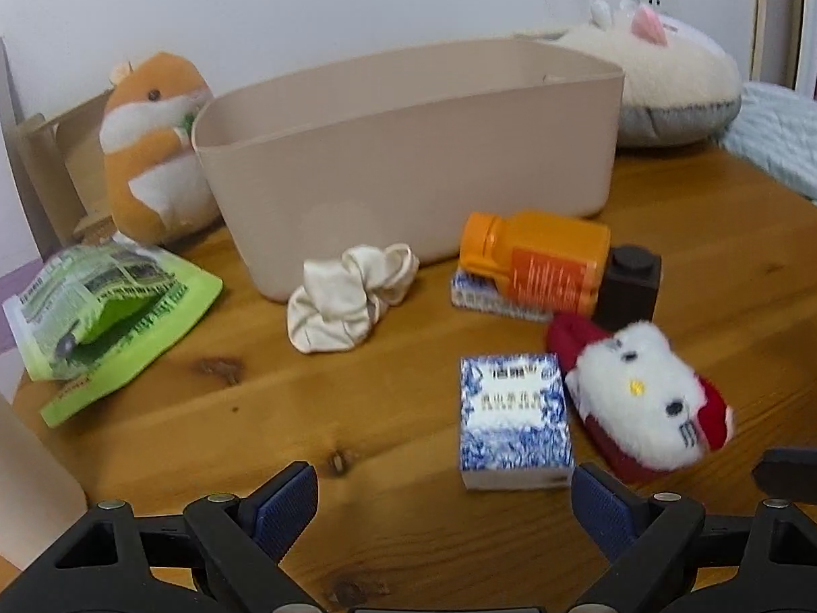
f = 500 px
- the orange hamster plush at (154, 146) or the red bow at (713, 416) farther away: orange hamster plush
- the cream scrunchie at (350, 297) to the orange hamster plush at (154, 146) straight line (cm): 23.4
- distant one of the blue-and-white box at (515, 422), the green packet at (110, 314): green packet
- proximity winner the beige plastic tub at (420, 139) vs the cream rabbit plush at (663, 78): beige plastic tub
